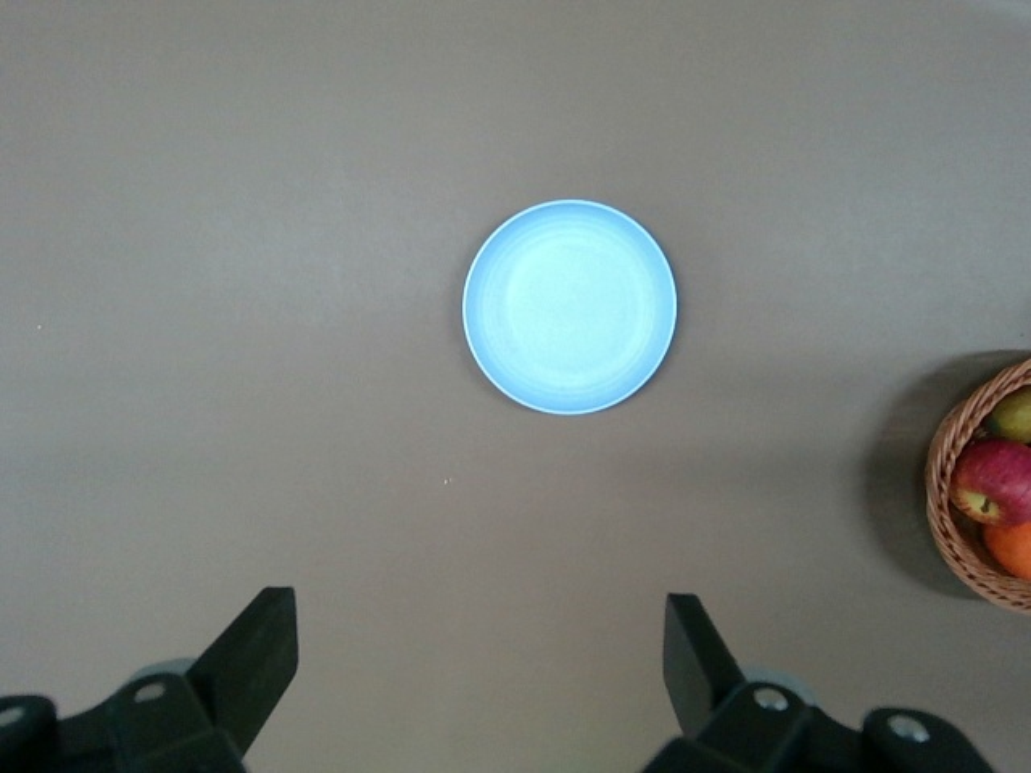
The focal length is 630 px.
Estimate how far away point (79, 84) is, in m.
0.602
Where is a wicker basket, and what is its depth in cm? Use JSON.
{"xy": [957, 535], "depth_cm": 55.6}
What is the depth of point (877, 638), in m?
0.633
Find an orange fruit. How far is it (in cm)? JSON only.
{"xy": [1007, 543], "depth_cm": 54.9}
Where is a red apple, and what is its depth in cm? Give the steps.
Pixel: (989, 490)
Opposite edges: (989, 440), (989, 522)
Size in pixels = 522 - 440 = 82 px
True size: about 7.1 cm
Distance from the camera = focal length * true size / size in pixels = 630 * 7.1 / 82 = 54.5 cm
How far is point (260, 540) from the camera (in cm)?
66.0
